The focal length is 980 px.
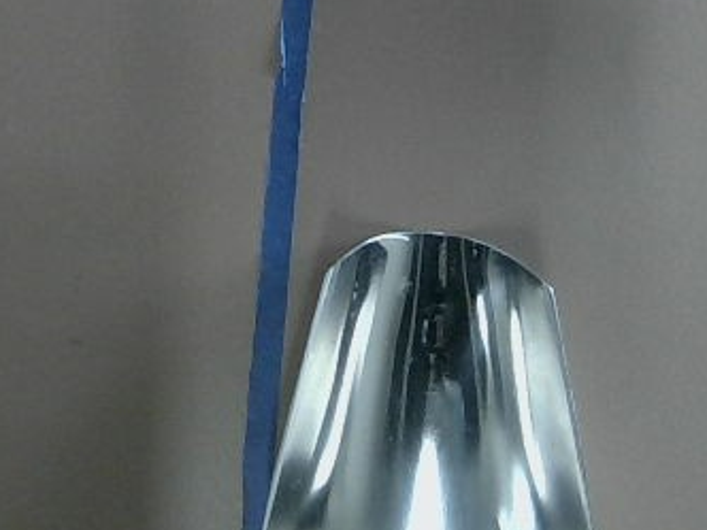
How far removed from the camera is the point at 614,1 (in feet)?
1.061

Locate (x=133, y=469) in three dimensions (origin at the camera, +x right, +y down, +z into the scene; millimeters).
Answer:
(-72, 66, 328)

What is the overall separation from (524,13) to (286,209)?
10.2 centimetres

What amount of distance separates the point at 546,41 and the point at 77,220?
0.543 ft

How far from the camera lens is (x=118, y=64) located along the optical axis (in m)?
0.316

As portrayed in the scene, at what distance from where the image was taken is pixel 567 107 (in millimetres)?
326

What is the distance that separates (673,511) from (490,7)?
178 millimetres

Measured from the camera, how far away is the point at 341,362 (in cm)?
31.7

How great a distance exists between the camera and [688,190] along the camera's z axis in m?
0.330

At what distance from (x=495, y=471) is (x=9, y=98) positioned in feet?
0.641

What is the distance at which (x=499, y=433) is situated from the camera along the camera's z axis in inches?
12.42

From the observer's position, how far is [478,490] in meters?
0.314

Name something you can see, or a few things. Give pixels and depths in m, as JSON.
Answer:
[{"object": "metal scoop", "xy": [429, 501], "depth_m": 0.313}]

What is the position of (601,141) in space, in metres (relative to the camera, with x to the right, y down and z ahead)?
(0.082, -0.041, 0.327)

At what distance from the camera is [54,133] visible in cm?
31.7
